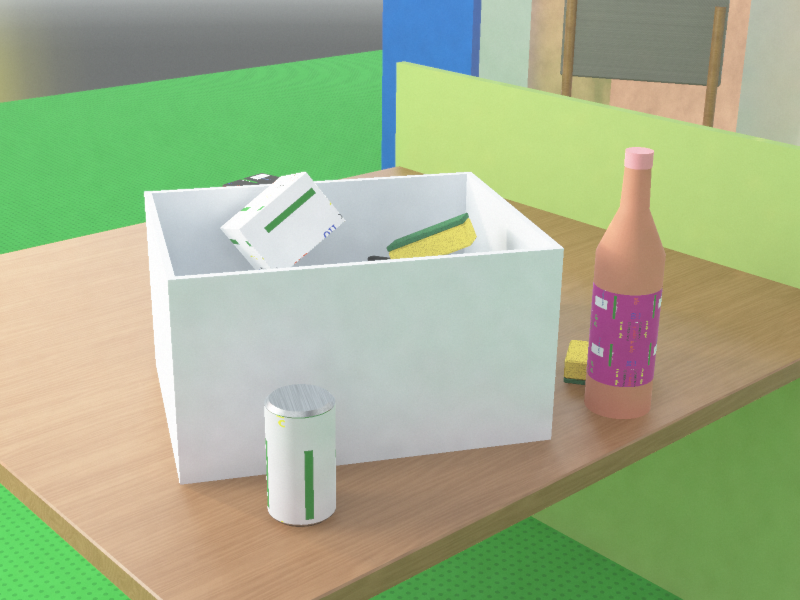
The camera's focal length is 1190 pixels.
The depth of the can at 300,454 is 1.10 metres.
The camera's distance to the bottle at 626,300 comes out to 1.30 metres.
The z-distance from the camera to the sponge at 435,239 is 1.32 metres.
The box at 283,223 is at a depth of 1.26 metres.
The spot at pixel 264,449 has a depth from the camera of 1.21 metres.
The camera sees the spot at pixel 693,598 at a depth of 2.04 metres.
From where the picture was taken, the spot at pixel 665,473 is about 2.02 metres away.
